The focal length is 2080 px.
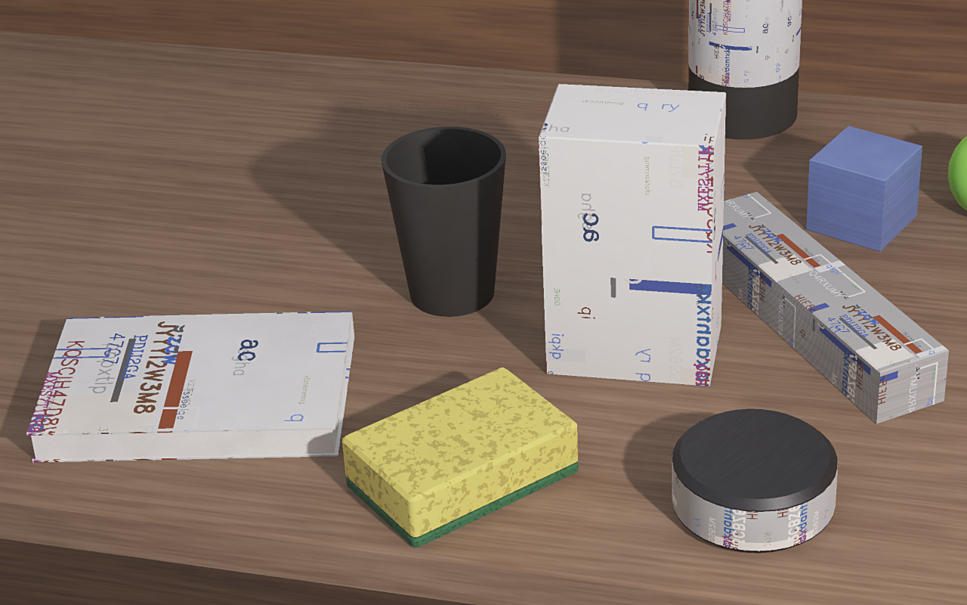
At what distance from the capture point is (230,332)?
1.22 meters

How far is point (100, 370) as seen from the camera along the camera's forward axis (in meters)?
1.19

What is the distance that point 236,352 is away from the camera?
47.25 inches

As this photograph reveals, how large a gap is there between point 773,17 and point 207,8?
56.4 centimetres

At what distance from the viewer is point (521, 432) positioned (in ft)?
3.61

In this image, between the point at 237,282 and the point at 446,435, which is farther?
the point at 237,282

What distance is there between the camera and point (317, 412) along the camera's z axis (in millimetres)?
1147

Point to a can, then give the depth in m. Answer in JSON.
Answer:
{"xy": [754, 480], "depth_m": 1.054}

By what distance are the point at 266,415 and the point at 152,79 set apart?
0.48 meters

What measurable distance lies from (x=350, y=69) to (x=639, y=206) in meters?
0.47

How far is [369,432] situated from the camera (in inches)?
43.59

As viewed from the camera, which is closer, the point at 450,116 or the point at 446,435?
the point at 446,435

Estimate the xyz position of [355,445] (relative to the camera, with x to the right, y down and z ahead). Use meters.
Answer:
(-0.068, 0.076, 1.097)

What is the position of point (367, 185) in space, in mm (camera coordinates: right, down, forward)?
(-78, -78, 1396)

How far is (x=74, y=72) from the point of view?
1560mm

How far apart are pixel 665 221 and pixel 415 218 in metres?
0.16

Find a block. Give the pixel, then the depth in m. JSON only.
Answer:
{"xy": [863, 187], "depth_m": 1.280}

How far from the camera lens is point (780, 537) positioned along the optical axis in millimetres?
1051

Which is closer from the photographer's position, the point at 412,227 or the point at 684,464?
the point at 684,464
